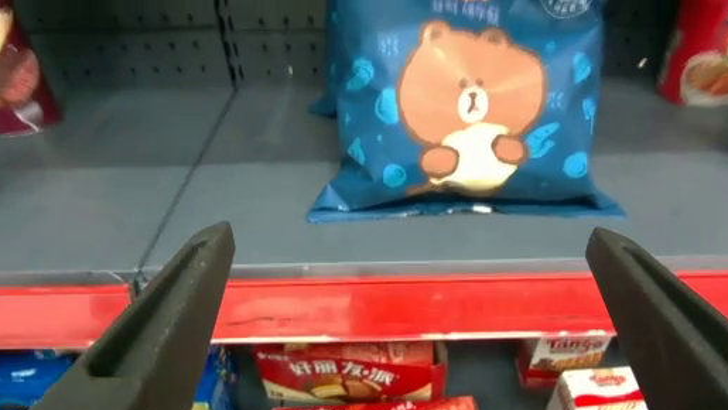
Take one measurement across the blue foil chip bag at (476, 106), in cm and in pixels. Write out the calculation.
Actual span ≈ 17.8 cm
Edges: (337, 110), (597, 104)
Span in the image = √((597 - 337)² + (110 - 104)²) = 260 px
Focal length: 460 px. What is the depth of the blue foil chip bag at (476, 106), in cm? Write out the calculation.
Distance = focal length · actual span / span in the image = 460 · 17.8 / 260 = 31.5 cm
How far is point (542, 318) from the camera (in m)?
0.295
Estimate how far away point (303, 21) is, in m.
0.465
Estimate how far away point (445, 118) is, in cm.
29.6
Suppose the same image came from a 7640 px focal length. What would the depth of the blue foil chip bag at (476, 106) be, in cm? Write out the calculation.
Distance = focal length · actual span / span in the image = 7640 · 17.8 / 260 = 523.0 cm
